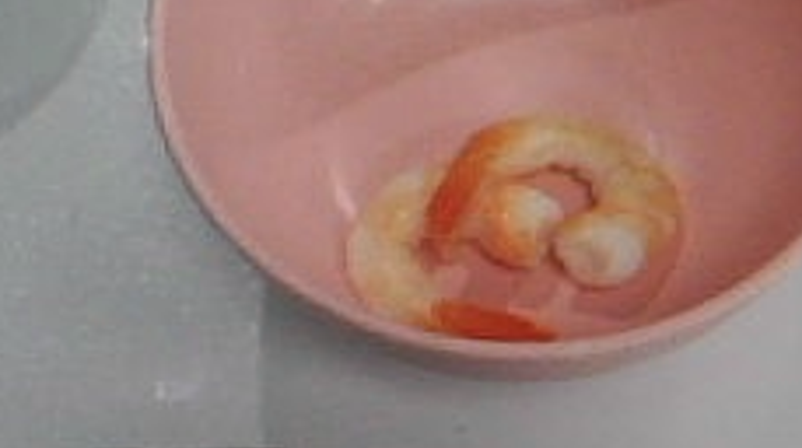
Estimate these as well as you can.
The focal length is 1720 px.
Quick question, how long is the shrimp near (600,243)? Reply in plain English. The maximum extent of the shrimp near (600,243) is roughly 47 mm.
How far into the scene is the shrimp near (600,243), counting from the camera? Reply in plain English. The image puts the shrimp near (600,243) at a depth of 328 mm.
